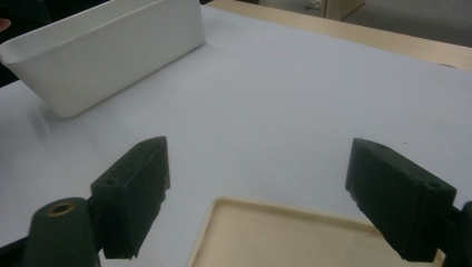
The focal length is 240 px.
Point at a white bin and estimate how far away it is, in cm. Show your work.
Pixel: (79, 58)
Opposite edges: (26, 83), (200, 16)
Span in pixels = √((200 − 26)² + (83 − 16)²) = 186 px
True span ≈ 25.9 cm
Distance from the camera = focal length × true span / span in pixels = 240 × 25.9 / 186 = 33.4 cm
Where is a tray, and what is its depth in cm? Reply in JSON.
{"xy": [257, 235], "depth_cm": 19.3}
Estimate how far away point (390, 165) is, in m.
0.073
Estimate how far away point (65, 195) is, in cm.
25.2
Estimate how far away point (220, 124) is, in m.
0.288
